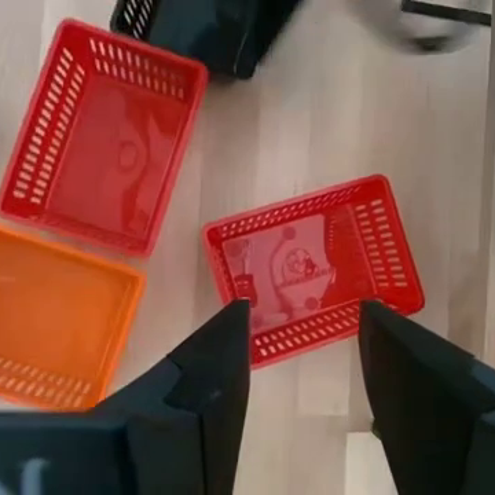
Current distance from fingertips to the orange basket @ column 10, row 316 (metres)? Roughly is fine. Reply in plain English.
Right now, the orange basket @ column 10, row 316 is 0.33 metres from the gripper tips.
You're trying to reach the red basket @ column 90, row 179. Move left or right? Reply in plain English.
Compared with the jaws, the red basket @ column 90, row 179 is off to the left.
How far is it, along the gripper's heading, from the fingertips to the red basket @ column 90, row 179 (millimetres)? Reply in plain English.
The fingertips would draw level with the red basket @ column 90, row 179 after a forward move of 268 millimetres.
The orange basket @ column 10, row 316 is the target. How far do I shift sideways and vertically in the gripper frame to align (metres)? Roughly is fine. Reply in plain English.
The alignment correction needed for the orange basket @ column 10, row 316 in the gripper frame is 0.21 metres left and 0.12 metres down.
